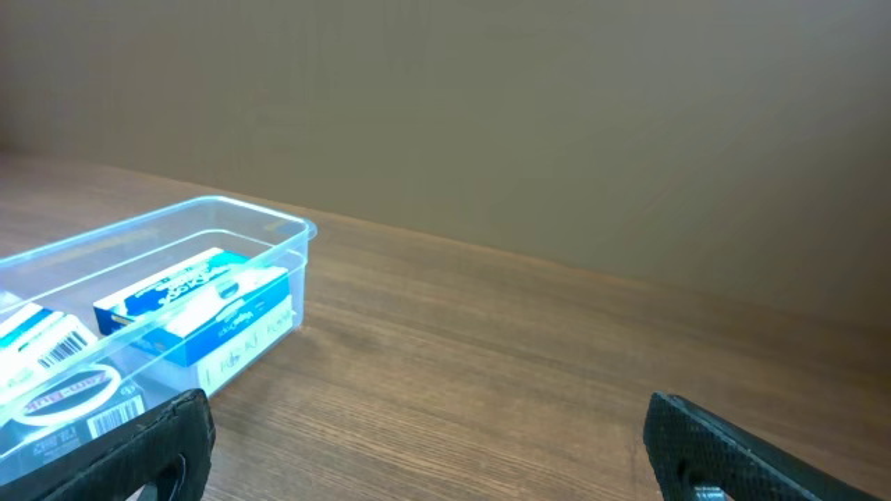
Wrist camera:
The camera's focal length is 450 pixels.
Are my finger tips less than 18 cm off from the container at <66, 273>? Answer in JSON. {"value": false}
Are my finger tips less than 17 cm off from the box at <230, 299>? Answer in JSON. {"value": false}
